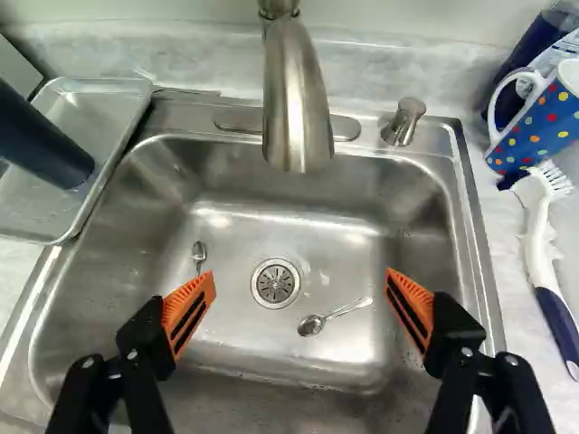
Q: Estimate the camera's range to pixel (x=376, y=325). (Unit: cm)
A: 44.7
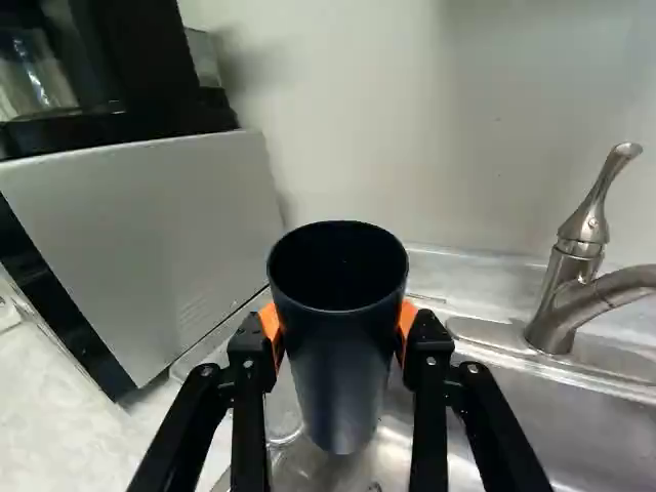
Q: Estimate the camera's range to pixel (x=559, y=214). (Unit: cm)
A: 36.1
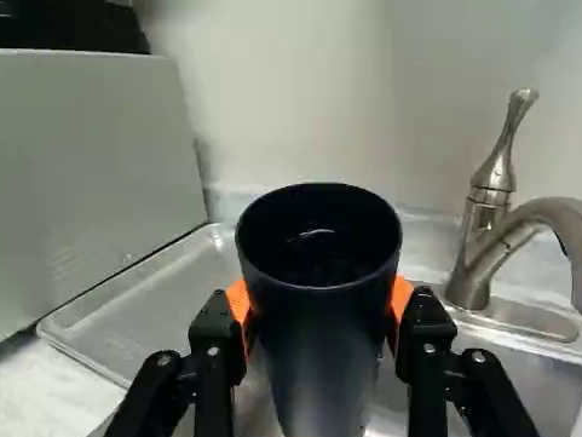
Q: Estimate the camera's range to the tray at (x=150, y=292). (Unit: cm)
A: 46.0
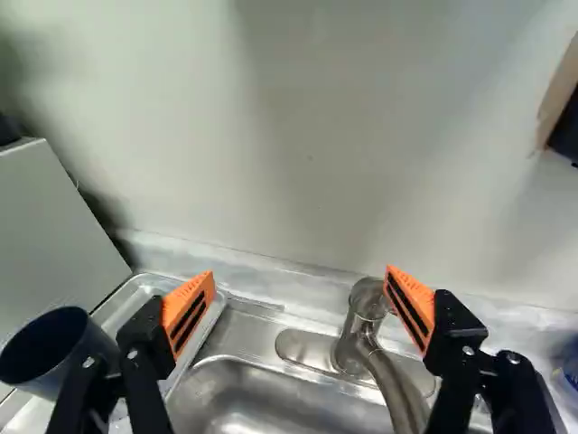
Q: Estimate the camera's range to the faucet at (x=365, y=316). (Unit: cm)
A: 25.7
